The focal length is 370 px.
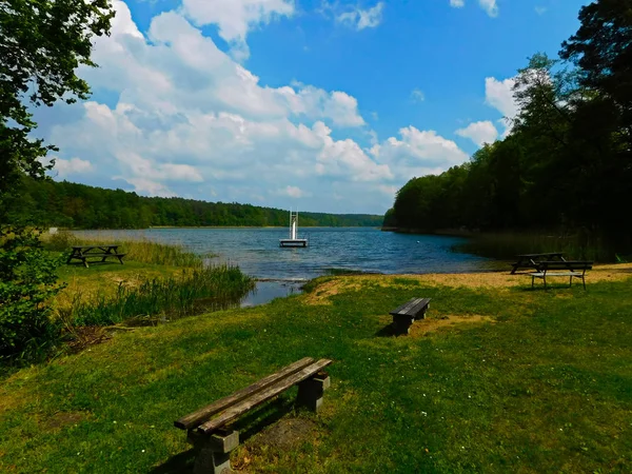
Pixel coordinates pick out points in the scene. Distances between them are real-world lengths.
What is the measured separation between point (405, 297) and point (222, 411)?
959cm

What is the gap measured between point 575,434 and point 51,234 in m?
31.0

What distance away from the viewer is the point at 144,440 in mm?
4504

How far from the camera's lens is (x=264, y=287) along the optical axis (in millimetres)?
20969

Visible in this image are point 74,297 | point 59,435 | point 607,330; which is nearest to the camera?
point 59,435

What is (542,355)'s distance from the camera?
274 inches

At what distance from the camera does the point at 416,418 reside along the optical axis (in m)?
4.88

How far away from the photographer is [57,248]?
24719 millimetres

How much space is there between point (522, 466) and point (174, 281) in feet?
51.0

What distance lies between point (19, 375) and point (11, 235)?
267cm

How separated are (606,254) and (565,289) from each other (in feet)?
51.2

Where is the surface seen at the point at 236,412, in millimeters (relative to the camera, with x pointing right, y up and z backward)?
(-797, -1757, -3736)

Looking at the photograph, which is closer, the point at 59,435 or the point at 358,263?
the point at 59,435

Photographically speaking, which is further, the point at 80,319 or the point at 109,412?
the point at 80,319

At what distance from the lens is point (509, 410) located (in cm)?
506

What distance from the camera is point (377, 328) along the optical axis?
9.22 m

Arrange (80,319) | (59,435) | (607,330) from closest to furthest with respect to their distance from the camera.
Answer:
(59,435), (607,330), (80,319)

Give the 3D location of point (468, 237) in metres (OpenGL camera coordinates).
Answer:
(30.48, -0.11, -74.69)

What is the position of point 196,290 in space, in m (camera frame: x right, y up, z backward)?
(-5.32, -2.37, -16.59)

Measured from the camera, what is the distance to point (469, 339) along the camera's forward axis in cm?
799

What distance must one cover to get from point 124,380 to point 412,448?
4.94 metres

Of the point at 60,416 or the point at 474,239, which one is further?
the point at 474,239

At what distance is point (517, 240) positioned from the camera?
146 ft
